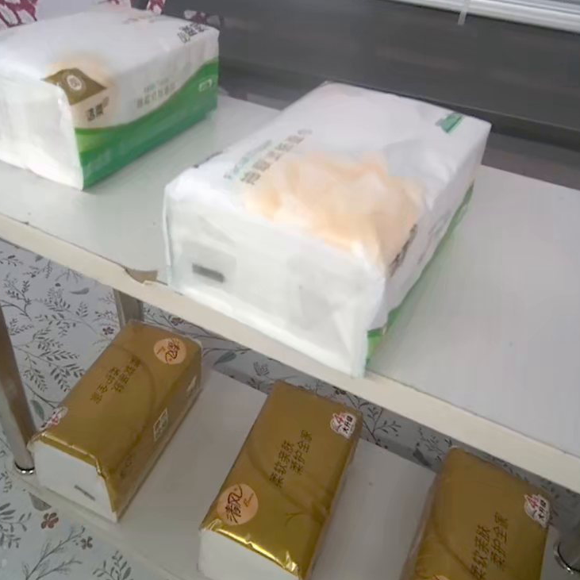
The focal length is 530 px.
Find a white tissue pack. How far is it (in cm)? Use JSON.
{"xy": [309, 224], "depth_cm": 19.3}
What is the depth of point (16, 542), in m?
0.515
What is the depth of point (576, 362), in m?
0.215
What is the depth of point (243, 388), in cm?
57.8
